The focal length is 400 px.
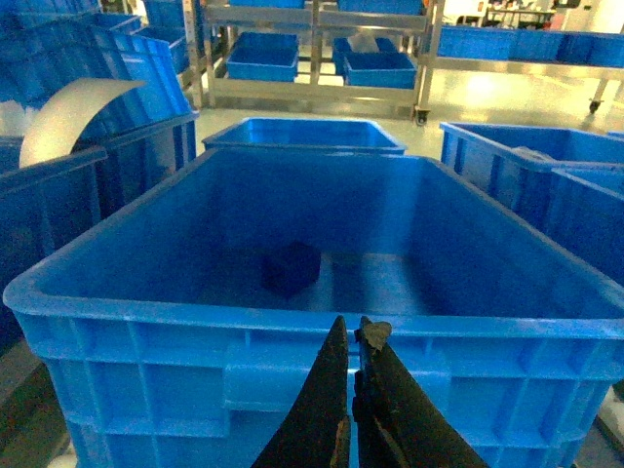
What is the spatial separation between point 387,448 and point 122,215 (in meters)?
0.274

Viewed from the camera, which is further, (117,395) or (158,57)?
(158,57)

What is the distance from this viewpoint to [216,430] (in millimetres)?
206

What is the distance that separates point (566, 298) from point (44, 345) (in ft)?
0.960

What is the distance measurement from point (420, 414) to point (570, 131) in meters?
1.131

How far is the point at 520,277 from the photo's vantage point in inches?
11.87

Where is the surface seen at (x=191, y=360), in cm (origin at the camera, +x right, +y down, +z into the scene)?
(-6.0, 5.5, 18.4)

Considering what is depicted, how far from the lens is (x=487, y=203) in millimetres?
367

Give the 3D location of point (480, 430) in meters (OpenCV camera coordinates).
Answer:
(0.086, 0.101, 0.212)

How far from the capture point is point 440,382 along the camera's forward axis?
17.8cm

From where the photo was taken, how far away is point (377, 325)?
0.327 ft

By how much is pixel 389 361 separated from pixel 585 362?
155 mm

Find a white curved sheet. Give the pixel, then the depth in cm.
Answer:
(68,112), 49.3 cm

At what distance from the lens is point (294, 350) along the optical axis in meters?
0.181

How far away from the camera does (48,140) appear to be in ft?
1.588

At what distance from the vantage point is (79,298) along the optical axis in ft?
0.592

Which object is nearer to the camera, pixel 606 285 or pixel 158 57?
pixel 606 285

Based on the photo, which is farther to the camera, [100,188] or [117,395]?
[100,188]
